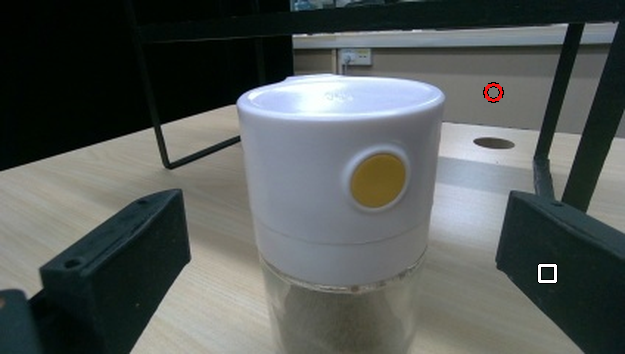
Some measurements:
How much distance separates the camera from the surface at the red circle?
About 147.7 cm.

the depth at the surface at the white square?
About 7.6 cm.

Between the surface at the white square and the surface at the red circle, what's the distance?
About 165.8 cm.

